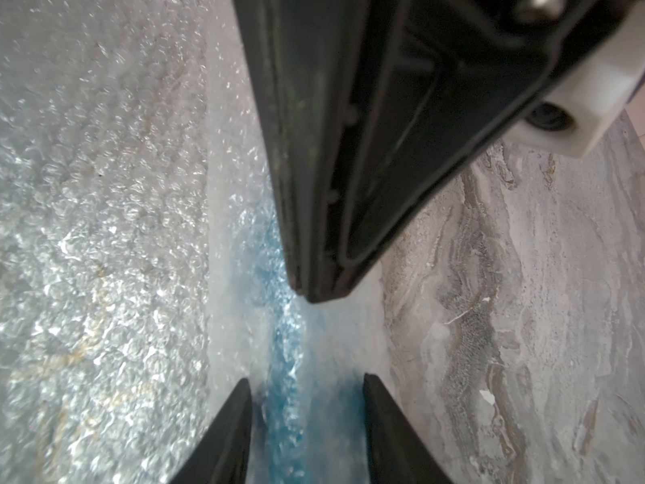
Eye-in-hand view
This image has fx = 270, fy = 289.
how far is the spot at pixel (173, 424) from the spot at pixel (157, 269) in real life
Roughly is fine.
3 inches
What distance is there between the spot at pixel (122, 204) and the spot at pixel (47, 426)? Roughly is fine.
4 inches
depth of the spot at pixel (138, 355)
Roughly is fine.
5 inches
